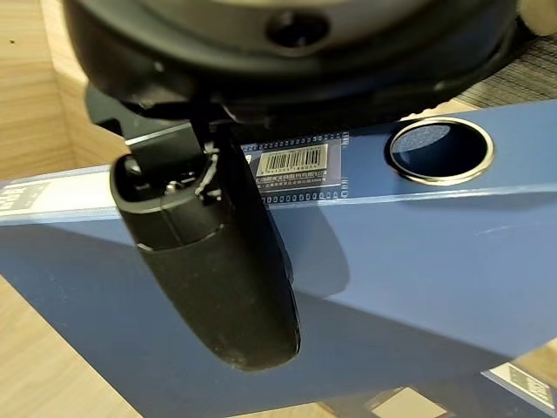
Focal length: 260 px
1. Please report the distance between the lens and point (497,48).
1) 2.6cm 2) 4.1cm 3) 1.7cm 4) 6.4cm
2
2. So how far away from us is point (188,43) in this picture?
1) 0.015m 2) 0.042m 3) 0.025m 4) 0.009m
2
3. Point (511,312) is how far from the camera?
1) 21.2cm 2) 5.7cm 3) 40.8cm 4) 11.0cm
4
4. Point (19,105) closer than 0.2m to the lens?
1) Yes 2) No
2
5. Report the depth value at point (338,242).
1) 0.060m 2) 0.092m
2
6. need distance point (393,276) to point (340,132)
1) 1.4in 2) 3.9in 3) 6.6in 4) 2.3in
4
